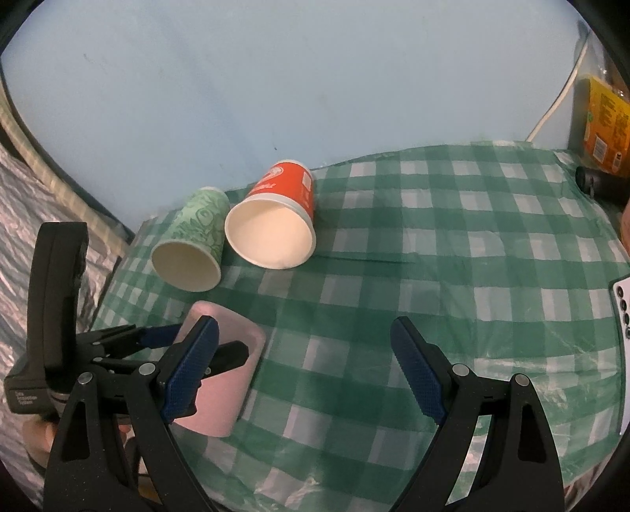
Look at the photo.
If I'm looking through this camera, how far away is the point at column 477, row 207? 20.6cm.
Which object has the greater depth, the point at column 364, row 206 or the point at column 215, row 154? The point at column 215, row 154.
What depth does the camera see the point at column 379, row 207 at? 25.7cm.
How far is the point at column 415, row 225 from me, looking through this camera? 22.5cm.
The point at column 379, row 207 and the point at column 308, row 229: distance? 9.1cm.
Camera distance of the point at column 308, row 229? 22.1cm.
Could you work out the distance between the point at column 415, row 225 and the point at column 364, row 206? 6.5cm.
Say the depth of the point at column 451, row 109. 22.6cm.
